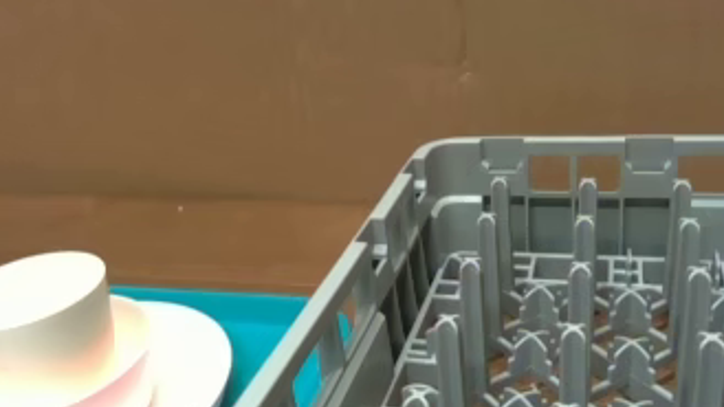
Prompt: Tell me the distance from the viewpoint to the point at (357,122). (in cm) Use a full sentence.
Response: Relative to the camera, the point at (357,122) sits at a depth of 63.7cm.

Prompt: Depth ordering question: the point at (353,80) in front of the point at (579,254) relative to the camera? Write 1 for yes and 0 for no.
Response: 0

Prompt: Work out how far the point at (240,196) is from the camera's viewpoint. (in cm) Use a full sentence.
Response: In camera coordinates, the point at (240,196) has a depth of 71.6cm.

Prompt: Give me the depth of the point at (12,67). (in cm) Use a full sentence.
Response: The point at (12,67) lies at roughly 76.0cm from the camera.

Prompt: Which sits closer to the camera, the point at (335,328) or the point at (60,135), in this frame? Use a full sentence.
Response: Looking at the point at (335,328) and the point at (60,135), the camera sits closer to the point at (335,328).

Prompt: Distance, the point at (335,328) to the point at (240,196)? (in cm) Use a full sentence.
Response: The segment joining the point at (335,328) and the point at (240,196) has a length of 41.8cm.

